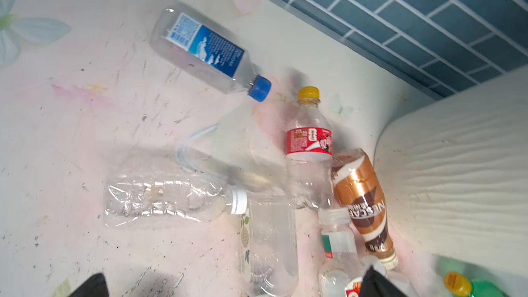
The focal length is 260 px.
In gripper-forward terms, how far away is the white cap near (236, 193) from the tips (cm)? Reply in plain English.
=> The approach-axis offset between the TCP and the white cap near (236, 193) is 18.6 centimetres.
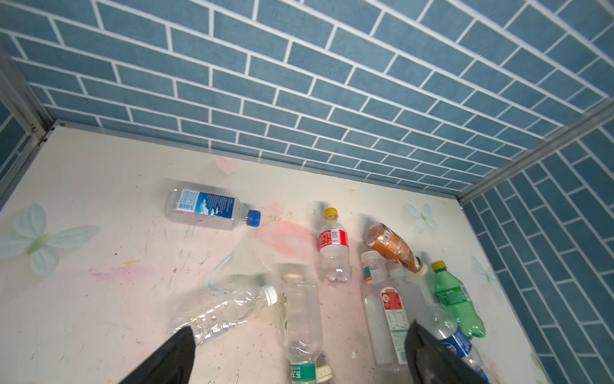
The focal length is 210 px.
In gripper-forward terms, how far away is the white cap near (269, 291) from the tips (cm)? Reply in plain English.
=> The approach-axis offset between the TCP and the white cap near (269, 291) is 20.7 centimetres.
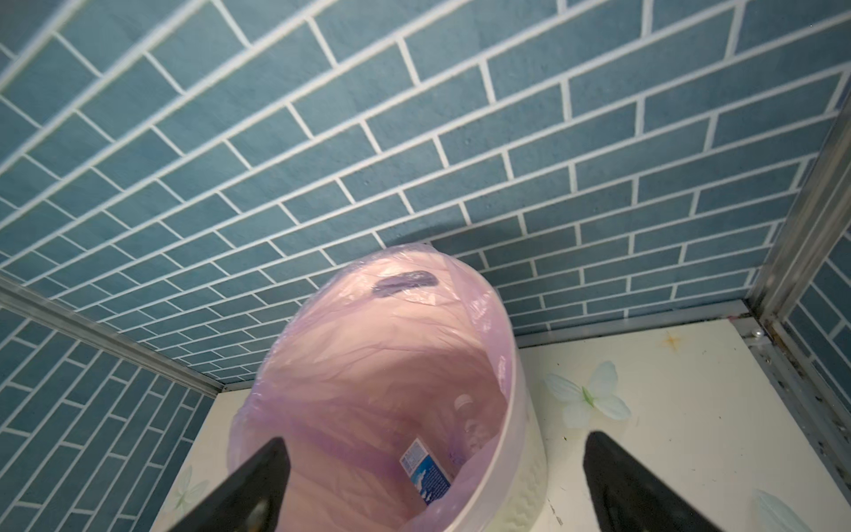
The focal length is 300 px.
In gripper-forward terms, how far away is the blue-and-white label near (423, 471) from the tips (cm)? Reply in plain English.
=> The approach-axis offset between the TCP and the blue-and-white label near (423, 471) is 21.0 centimetres.
